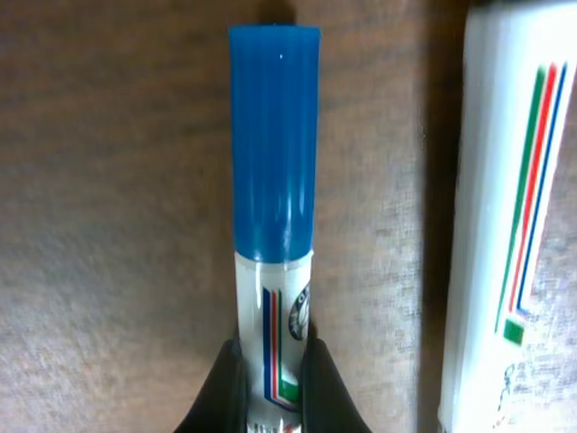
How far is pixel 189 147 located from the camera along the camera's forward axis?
7.6 cm

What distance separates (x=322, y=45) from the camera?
6.9cm

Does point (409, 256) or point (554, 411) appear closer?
point (409, 256)

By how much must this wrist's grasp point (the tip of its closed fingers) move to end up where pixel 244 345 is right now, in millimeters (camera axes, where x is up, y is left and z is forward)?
(9, 6, -17)

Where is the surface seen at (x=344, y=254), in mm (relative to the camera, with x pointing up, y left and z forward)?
(-8, -12, 87)

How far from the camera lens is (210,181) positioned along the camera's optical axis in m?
0.08

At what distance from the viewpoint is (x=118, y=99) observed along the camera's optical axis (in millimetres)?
72

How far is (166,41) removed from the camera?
0.07 meters

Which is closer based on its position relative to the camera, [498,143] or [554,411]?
[498,143]

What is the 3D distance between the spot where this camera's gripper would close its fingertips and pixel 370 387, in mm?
29

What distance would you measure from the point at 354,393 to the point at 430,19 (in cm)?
9.0

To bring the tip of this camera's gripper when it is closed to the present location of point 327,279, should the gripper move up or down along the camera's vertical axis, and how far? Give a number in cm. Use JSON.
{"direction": "up", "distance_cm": 2.0}

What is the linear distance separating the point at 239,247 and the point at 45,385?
0.08 m

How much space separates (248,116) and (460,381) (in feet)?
0.24

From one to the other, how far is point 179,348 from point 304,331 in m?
0.04

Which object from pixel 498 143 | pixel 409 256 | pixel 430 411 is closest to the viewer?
pixel 498 143

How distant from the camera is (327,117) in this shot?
2.93 inches

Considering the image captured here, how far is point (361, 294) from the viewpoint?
9.2 centimetres

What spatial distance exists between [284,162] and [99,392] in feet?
0.28

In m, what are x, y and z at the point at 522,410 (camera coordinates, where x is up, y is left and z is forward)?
(-0.054, -0.065, 0.109)

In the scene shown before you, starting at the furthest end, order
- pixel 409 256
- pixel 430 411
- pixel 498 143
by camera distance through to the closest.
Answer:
1. pixel 430 411
2. pixel 409 256
3. pixel 498 143

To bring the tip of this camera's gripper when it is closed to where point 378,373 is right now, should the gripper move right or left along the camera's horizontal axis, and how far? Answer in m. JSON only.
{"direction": "right", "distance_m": 0.026}

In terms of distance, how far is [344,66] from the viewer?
0.233 feet

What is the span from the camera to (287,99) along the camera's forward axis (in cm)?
5.9

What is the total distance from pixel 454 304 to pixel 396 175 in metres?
0.03

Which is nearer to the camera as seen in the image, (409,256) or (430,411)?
(409,256)

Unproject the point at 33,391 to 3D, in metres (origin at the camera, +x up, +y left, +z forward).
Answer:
(-0.048, 0.070, 0.103)
